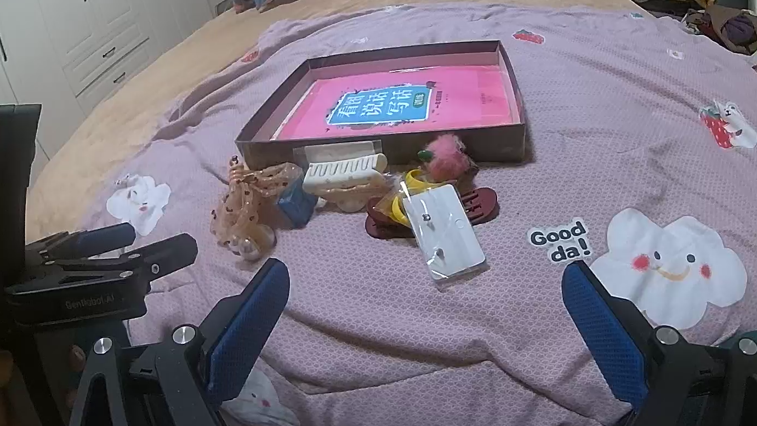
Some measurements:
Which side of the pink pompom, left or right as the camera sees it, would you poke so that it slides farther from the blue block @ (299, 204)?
left
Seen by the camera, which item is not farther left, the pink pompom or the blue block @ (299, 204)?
the pink pompom
